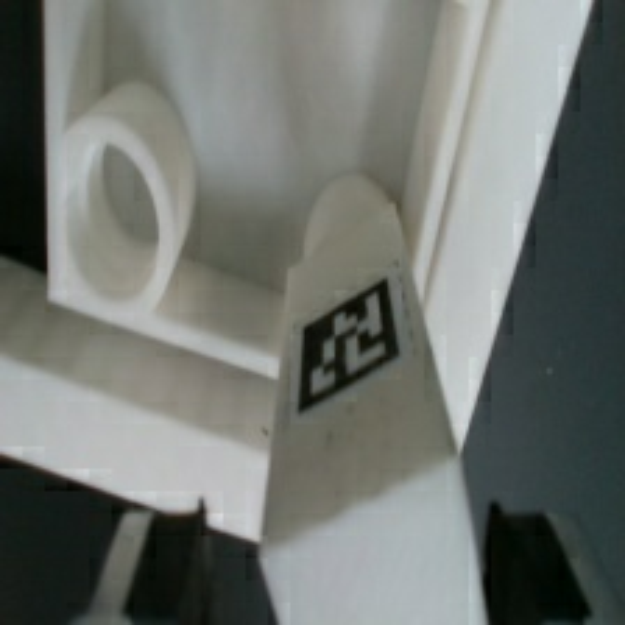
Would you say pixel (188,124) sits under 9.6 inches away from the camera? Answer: yep
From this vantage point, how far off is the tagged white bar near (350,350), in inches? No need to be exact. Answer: around 3 inches
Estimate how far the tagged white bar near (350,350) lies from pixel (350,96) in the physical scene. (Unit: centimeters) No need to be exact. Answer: around 6 centimeters
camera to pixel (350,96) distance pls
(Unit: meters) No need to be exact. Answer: around 0.14 meters
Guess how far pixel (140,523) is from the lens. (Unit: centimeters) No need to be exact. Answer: around 8 centimeters
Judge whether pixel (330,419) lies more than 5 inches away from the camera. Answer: nope
